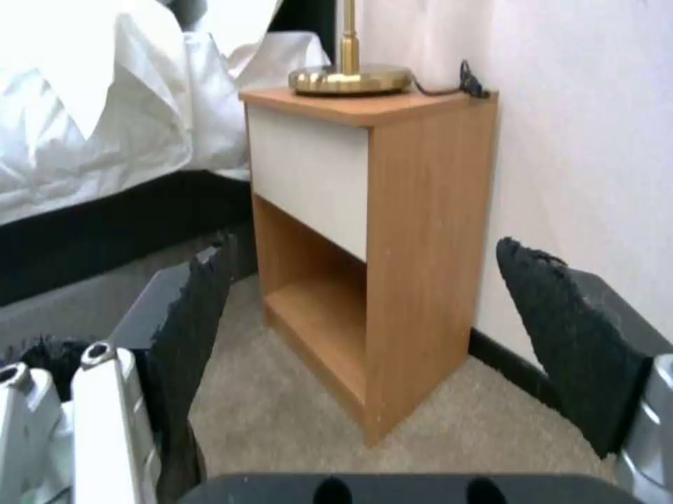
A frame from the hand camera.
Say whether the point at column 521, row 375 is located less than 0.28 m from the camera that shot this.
No.

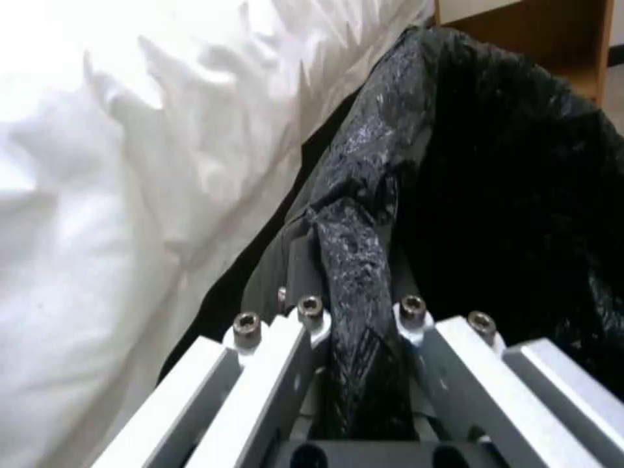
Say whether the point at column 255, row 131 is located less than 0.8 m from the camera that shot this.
Yes.

